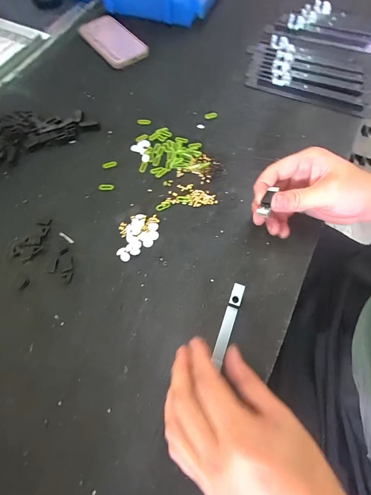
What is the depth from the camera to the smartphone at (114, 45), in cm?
49.0
